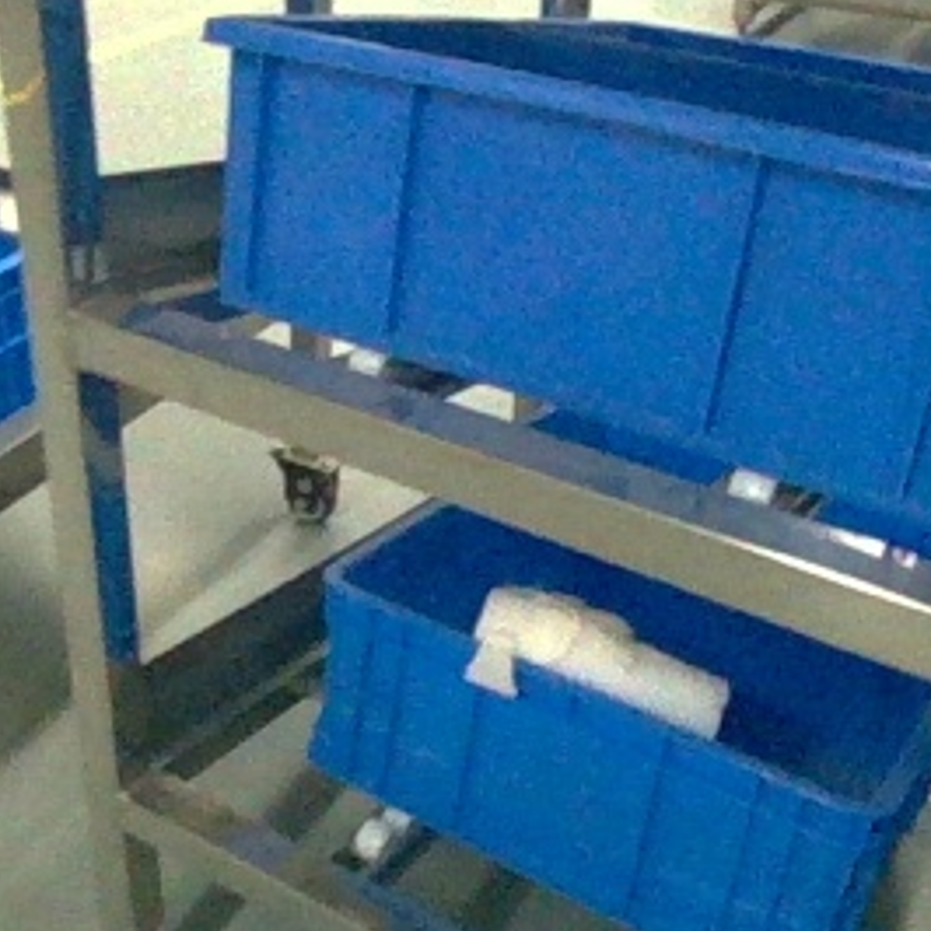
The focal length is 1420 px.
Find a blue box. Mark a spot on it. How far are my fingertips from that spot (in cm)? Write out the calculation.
Where the fingertips would meet: at (509, 725), depth ≈ 10.0 cm
Blue box: at (736, 845), depth ≈ 91.0 cm
Ahead = object depth - fingertip depth = 91.0 - 10.0 = 81.0 cm
Right of the fingertips ≈ 21.8 cm
Down from the fingertips ≈ 26.2 cm
Total distance = √(ahead² + right² + down²) = √(81.0² + 21.8² + 26.2²) = 87.9 cm
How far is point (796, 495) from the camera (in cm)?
72.0
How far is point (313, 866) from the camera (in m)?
1.016
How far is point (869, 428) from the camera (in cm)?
67.6
